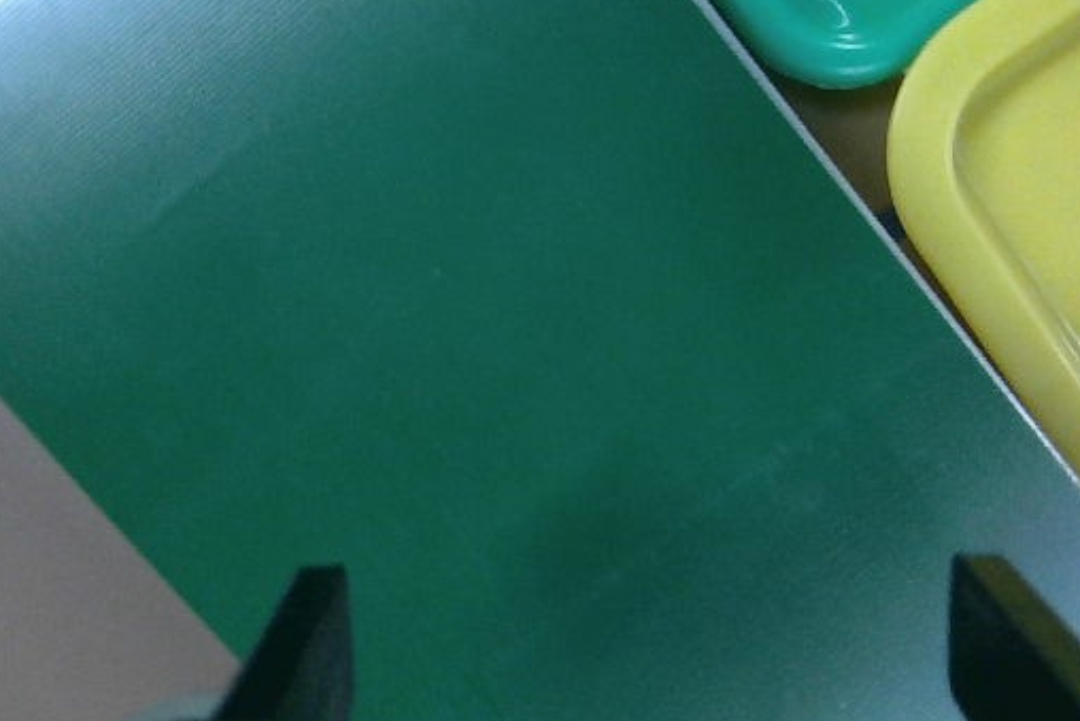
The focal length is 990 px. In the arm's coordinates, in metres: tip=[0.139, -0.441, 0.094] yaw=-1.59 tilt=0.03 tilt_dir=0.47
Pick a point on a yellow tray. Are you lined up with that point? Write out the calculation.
Yellow tray: pixel (1068, 141)
Where the gripper would land: (634, 514)
Gap right in the image ≈ 0.112 m
Gap up in the image ≈ 0.067 m
Image right, in the arm's axes = (cos(yaw), sin(yaw)) = (cos(-1.59), sin(-1.59)) = (-0.019, -1.000)
Image up, in the arm's axes = (-sin(yaw), cos(yaw)) = (1.000, -0.019)
Move = gap right × image right + gap up × image up = 0.112 × (-0.019, -1.000) + 0.067 × (1.000, -0.019) = (0.065, -0.113) m
Target = tip + move = (0.139, -0.441) + (0.065, -0.113) = (0.204, -0.554) m
Length of the move = √(0.065² + (-0.113)²) = 0.130 m
Lined up (within 0.02 m)? 0.130 ≥ 0.02, so no
